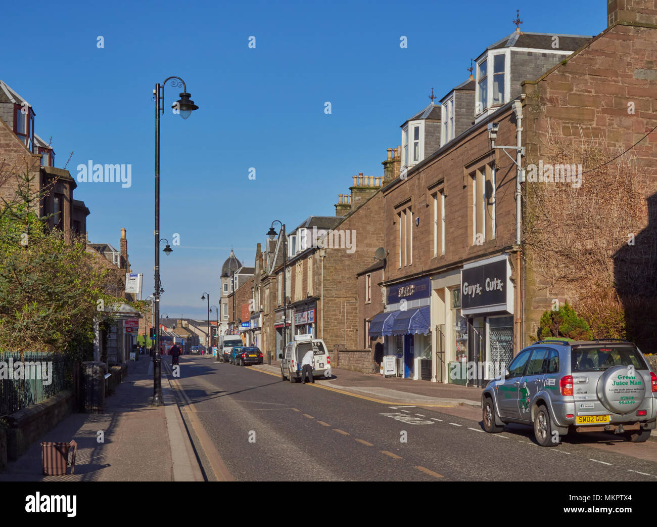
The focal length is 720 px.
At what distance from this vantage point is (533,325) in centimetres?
2255

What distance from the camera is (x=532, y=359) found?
13102 millimetres

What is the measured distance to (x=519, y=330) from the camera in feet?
74.9

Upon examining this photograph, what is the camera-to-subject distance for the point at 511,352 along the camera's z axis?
2375cm

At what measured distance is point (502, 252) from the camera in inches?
949

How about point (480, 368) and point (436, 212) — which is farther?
point (436, 212)

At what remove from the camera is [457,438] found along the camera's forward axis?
13492 mm

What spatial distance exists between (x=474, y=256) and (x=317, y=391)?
760 centimetres

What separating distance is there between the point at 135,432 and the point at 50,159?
29.0 meters

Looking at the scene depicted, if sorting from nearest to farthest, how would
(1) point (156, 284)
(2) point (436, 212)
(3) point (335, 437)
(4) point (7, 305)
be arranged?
(3) point (335, 437), (4) point (7, 305), (1) point (156, 284), (2) point (436, 212)

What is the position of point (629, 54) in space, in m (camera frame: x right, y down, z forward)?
(10.12, -7.02, 24.30)

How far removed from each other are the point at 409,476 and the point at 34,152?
112 ft

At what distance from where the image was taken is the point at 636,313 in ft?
71.4

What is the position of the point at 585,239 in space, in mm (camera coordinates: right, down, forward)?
(8158, -762, 22969)

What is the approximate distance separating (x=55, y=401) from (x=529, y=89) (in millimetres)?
16973

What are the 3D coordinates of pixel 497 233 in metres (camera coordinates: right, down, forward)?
(5.83, -1.04, 24.94)

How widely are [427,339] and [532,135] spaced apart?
11894mm

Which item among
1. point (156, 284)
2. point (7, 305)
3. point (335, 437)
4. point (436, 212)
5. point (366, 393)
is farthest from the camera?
point (436, 212)

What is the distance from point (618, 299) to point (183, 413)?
540 inches

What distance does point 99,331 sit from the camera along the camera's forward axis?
1016 inches

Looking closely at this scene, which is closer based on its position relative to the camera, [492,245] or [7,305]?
[7,305]

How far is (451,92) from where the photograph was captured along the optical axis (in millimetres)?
30031

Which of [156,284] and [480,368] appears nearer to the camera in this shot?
[156,284]
